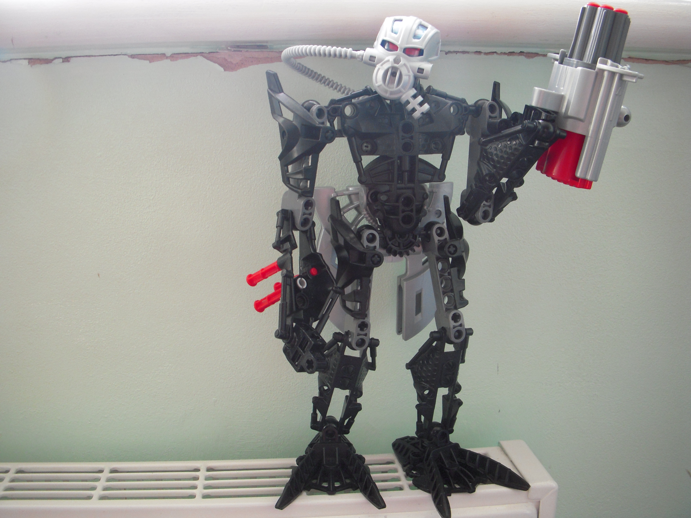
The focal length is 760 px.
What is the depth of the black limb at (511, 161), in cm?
33.1
